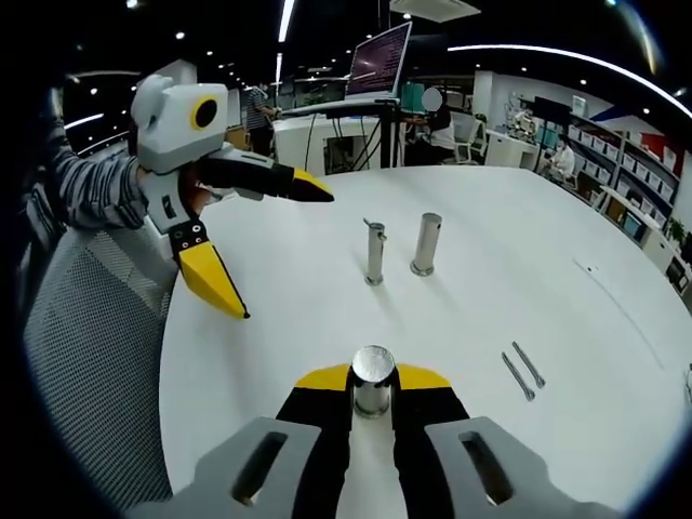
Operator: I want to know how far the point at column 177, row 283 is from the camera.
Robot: approx. 22.3 centimeters
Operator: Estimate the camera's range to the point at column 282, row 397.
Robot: approx. 13.8 centimeters
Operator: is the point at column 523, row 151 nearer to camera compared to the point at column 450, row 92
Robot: yep
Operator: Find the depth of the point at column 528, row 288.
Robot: approx. 21.9 centimeters
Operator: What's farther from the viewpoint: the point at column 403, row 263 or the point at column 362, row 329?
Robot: the point at column 403, row 263
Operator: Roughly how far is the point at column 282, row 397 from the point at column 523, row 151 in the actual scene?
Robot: approx. 389.4 centimeters
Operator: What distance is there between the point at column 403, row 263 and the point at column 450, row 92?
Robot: approx. 637.4 centimeters
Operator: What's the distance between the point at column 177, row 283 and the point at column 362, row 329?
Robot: approx. 23.8 centimeters
